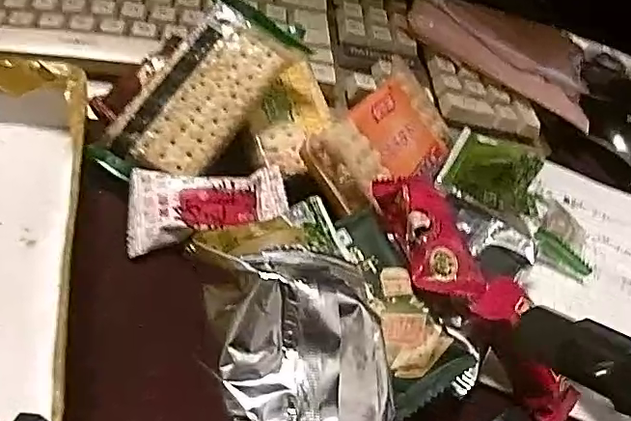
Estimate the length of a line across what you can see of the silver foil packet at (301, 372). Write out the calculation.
Physical span ~ 5.8 cm
Edges: (217, 367), (390, 378)
Span in pixels = sqrt((390 - 217)**2 + (378 - 367)**2) = 173 px
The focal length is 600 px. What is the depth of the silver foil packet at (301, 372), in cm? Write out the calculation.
Depth = focal length * physical span / span in pixels = 600 * 5.8 / 173 = 20.1 cm
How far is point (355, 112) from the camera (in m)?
0.269
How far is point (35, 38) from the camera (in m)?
0.300
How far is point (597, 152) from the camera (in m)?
0.384
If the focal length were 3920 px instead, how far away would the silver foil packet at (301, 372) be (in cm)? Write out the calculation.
Depth = focal length * physical span / span in pixels = 3920 * 5.8 / 173 = 131.4 cm
